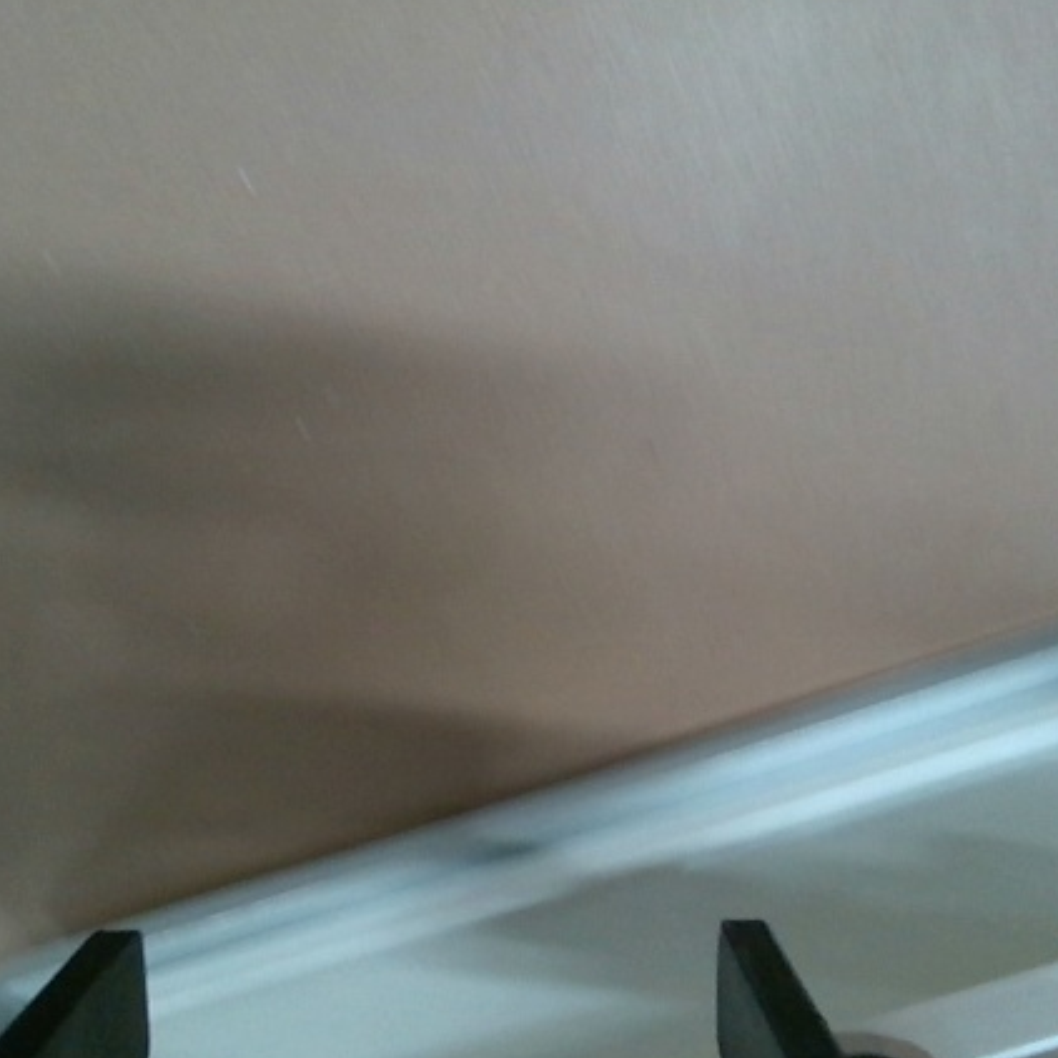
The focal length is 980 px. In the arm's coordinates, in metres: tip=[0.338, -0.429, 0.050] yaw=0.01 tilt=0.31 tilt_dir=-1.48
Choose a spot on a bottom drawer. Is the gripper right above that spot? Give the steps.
Bottom drawer: pixel (693, 898)
Spot straight below the gripper: (445, 765)
Gap right in the picture ≈ 0.055 m
Gap up in the picture ≈ -0.029 m
Picture right, in the arm's axes = (cos(yaw), sin(yaw)) = (cos(0.01), sin(0.01)) = (1.000, 0.010)
Picture up, in the arm's axes = (-sin(yaw), cos(yaw)) = (-0.010, 1.000)
Move = gap right × picture right + gap up × picture up = 0.055 × (1.000, 0.010) + (-0.029) × (-0.010, 1.000) = (0.055, -0.028) m
Target = tip + move = (0.338, -0.429) + (0.055, -0.028) = (0.393, -0.457) m
Length of the move = √(0.055² + (-0.028)²) = 0.062 m
Lined up (within 0.02 m)? 0.062 ≥ 0.02, so no
